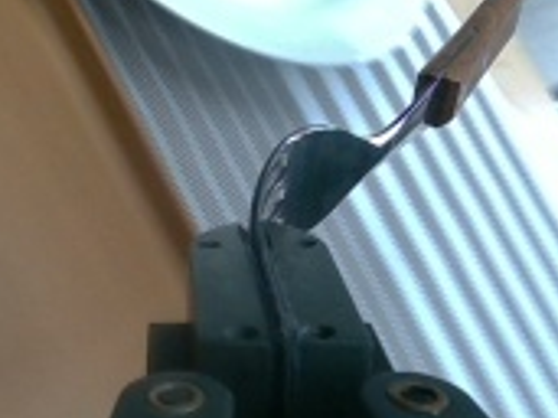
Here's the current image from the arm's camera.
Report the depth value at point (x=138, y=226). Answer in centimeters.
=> 22.5cm
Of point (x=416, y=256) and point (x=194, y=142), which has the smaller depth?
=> point (x=194, y=142)
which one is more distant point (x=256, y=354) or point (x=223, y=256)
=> point (x=223, y=256)
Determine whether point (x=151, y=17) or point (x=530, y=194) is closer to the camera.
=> point (x=151, y=17)
